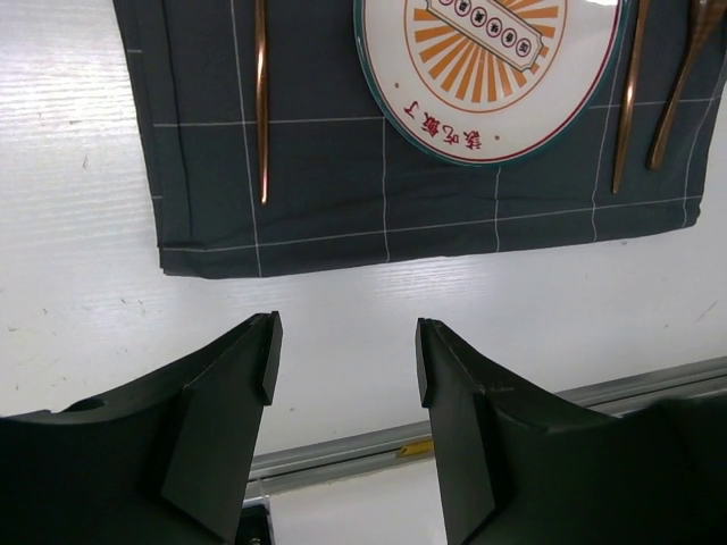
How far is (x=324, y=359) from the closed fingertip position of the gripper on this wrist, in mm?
247

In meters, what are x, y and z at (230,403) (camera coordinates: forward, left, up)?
(0.107, 0.032, -0.030)

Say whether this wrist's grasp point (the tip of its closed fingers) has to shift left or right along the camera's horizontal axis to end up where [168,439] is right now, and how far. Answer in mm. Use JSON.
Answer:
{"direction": "left", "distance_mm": 27}

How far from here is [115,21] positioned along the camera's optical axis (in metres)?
0.26

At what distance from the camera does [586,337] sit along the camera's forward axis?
461mm

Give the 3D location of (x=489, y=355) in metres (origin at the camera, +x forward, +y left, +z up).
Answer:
(0.435, -0.122, -0.077)

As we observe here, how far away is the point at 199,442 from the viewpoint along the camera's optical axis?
3.46 inches

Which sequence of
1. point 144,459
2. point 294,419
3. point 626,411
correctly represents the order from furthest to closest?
point 626,411 > point 294,419 > point 144,459

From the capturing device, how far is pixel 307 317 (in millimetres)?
369

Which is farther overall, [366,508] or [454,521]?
[366,508]

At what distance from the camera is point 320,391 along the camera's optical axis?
40.1 centimetres

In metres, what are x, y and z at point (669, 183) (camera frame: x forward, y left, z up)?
(0.401, -0.278, 0.085)

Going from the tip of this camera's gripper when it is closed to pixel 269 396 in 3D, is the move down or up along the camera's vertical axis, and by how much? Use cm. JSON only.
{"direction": "down", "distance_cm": 2.3}

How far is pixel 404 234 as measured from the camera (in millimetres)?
356

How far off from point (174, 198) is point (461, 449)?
0.27 m

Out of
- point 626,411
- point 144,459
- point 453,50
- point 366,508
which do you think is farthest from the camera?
point 626,411

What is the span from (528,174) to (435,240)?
0.10 m

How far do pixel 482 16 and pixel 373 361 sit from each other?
284mm

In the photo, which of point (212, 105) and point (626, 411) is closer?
point (212, 105)

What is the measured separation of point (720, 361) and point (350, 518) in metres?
0.47

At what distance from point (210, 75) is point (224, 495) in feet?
0.86

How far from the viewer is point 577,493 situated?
0.159 feet

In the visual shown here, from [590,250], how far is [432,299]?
161 millimetres

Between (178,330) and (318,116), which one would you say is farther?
(178,330)

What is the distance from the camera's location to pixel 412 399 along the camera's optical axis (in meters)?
0.43

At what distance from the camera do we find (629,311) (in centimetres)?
46.2

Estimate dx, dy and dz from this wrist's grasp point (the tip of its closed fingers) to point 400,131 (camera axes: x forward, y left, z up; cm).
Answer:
(16.1, -3.2, 11.8)
